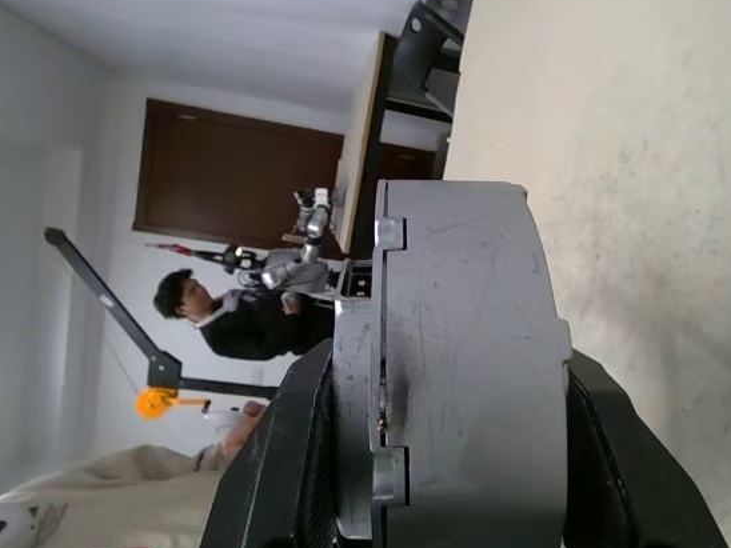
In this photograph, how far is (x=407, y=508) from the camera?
0.067m

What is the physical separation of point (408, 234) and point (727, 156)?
0.174m

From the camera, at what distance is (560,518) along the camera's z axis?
0.217 ft

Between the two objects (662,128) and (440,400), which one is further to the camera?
(662,128)

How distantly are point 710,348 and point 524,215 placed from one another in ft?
0.459

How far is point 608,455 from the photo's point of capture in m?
0.065

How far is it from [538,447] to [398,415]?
0.061ft

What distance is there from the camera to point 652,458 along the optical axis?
64 millimetres

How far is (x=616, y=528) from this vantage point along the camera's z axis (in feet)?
0.197

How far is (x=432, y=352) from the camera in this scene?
7.2 cm

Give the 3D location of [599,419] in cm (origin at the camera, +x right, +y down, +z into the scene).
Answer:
(3.1, 1.9, 6.9)

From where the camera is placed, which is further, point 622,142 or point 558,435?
point 622,142

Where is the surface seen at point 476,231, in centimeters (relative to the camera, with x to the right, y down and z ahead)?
(1.8, -0.7, 8.5)

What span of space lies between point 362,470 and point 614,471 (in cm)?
3.4

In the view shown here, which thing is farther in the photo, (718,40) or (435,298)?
(718,40)

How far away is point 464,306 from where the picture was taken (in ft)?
0.249

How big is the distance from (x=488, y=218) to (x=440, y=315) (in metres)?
0.022

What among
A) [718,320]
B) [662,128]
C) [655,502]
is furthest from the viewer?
[662,128]

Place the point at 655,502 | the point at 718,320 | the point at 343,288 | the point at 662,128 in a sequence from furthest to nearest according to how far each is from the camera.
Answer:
the point at 662,128 > the point at 718,320 > the point at 343,288 > the point at 655,502

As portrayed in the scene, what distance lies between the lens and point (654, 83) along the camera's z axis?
9.68 inches

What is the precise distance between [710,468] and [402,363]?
0.526 feet

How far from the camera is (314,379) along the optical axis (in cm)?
7.8

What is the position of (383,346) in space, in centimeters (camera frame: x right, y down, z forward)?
(0.3, 1.0, 7.3)
